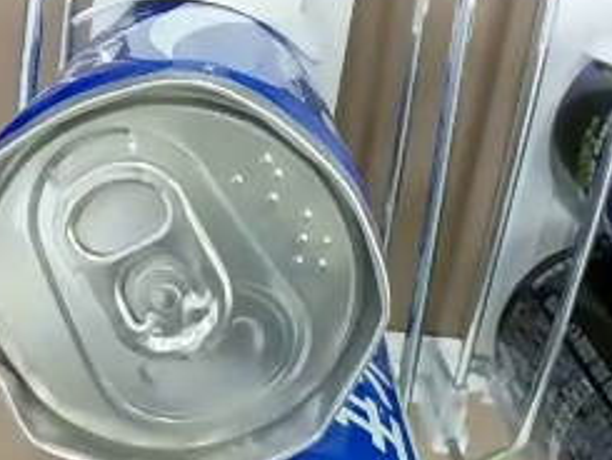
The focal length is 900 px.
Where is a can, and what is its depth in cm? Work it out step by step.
Location: (166, 258)
Edges: (54, 87), (301, 445)
Size in pixels = sqrt((301 - 54)**2 + (445 - 87)**2) = 435 px
Actual size ~ 5.2 cm
Distance from the camera = focal length * actual size / size in pixels = 900 * 5.2 / 435 = 10.8 cm
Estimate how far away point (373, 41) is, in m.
0.226
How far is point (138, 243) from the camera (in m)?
0.100
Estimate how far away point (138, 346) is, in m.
0.105
